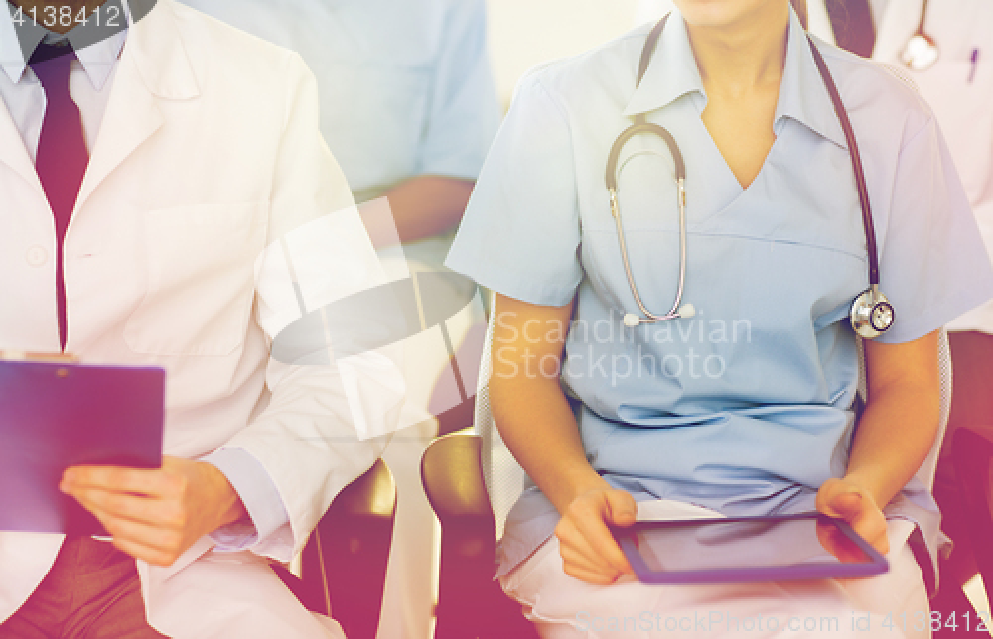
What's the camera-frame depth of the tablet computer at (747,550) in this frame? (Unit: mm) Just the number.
1052
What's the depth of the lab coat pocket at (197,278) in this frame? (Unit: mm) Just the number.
1238
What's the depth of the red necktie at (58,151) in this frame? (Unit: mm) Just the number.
1187
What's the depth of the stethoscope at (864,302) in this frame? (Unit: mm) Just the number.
1240
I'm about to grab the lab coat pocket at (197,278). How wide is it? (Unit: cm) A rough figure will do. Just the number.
12
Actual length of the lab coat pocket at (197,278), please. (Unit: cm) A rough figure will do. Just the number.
17
